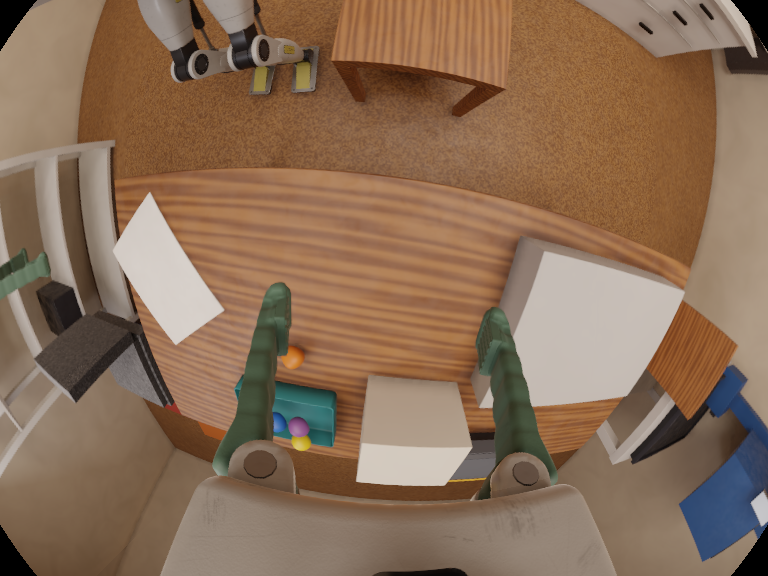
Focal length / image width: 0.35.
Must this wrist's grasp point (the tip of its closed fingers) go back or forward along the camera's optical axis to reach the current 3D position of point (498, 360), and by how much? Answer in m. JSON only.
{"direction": "back", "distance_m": 0.045}

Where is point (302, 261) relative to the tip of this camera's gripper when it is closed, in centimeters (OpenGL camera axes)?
(-13.1, 6.0, -23.8)

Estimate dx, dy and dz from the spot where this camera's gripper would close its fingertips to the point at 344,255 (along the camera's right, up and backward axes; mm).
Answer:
(-62, 68, -232)

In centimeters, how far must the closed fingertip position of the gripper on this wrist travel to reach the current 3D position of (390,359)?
33.8

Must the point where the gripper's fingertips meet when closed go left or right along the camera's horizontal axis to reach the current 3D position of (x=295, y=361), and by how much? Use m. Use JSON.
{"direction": "left", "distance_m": 0.160}

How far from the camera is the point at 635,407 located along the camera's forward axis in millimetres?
1530

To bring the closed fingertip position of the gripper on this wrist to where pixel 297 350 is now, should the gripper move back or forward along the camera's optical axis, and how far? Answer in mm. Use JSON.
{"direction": "forward", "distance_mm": 290}

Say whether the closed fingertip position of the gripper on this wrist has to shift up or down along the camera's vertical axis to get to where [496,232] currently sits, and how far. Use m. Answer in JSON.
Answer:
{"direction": "up", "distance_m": 0.103}

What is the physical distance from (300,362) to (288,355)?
2.5 centimetres

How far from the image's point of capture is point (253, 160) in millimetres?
1036

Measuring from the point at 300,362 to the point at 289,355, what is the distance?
0.93 inches

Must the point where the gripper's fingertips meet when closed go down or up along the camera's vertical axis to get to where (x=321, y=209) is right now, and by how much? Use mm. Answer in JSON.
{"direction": "up", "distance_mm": 133}

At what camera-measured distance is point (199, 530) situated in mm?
28

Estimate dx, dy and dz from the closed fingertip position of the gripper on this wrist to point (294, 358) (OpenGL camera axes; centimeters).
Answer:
(-16.1, -10.6, -27.8)

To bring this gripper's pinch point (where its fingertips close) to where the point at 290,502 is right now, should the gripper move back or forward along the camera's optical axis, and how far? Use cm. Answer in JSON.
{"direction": "back", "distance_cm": 13.4}

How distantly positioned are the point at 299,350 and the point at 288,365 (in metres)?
0.04

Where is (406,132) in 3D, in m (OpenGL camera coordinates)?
(0.092, 0.637, -0.987)

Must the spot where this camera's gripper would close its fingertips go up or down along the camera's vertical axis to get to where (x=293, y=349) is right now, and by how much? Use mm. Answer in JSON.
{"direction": "down", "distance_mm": 92}

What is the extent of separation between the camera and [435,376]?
1.677 ft

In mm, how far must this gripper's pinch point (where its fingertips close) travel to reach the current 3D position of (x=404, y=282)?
253
